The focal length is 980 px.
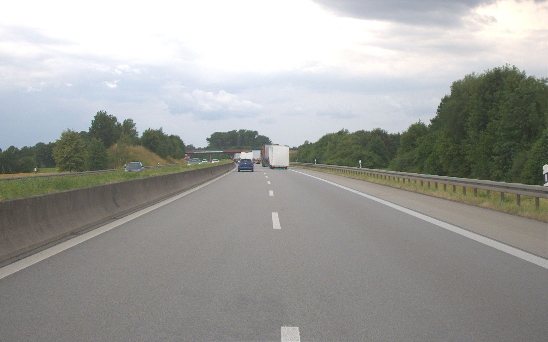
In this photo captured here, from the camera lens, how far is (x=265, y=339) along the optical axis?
813 centimetres

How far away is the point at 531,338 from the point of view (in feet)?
27.0

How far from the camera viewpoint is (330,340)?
8186 millimetres

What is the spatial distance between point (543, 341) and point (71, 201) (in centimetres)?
1262

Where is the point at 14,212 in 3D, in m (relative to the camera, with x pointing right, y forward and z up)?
(-3.94, 14.95, -0.68)

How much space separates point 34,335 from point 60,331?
284 mm

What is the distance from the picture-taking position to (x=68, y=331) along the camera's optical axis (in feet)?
27.9

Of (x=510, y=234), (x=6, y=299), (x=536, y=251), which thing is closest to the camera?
(x=6, y=299)

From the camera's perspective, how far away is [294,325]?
8.87 m

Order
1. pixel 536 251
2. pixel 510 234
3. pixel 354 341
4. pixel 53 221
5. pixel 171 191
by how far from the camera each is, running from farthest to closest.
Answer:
pixel 171 191, pixel 510 234, pixel 53 221, pixel 536 251, pixel 354 341

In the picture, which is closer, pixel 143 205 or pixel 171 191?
pixel 143 205

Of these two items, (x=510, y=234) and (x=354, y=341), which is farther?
(x=510, y=234)

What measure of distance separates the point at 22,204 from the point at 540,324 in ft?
30.1

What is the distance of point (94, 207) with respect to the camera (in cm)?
2122

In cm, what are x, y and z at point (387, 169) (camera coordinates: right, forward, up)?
(715, 6075, -11)

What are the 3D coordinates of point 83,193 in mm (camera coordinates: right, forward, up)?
(-3954, 20478, -546)

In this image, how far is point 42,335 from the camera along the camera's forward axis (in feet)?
27.2

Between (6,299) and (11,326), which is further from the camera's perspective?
(6,299)

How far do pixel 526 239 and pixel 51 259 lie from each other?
8.71 meters

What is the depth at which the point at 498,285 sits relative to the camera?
11688 mm

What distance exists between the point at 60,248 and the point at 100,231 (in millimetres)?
3236

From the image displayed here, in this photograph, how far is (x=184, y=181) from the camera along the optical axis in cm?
4241

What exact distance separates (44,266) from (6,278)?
1.41m
